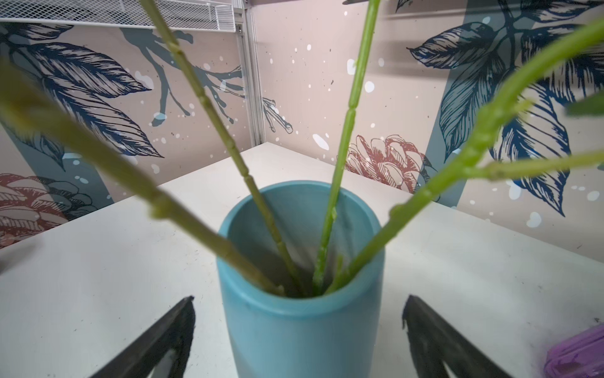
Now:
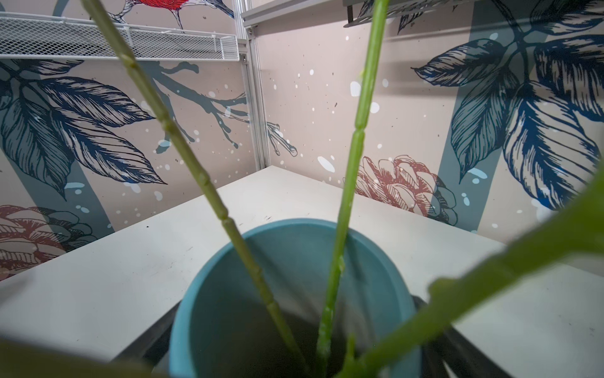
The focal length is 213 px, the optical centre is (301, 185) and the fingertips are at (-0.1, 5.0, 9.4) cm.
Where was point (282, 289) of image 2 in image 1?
[286, 237]
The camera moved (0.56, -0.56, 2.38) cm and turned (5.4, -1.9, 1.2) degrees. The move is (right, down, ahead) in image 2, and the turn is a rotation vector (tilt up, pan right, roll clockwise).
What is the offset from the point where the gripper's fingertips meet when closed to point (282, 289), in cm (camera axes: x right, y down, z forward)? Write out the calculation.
Match in image 1: (286, 237)
Lens distortion: small, but non-square pixels can throw off triangulation
Depth by eye ≈ 11.7 cm
Right of the camera ≈ -1.0 cm
Down from the camera ≈ 5.3 cm
From the fingertips = (right, down, depth) − fingertips = (-1.0, 5.3, 11.7) − (-0.1, 5.0, 9.4) = (-0.9, 0.3, 2.3) cm
Between the fingers? no
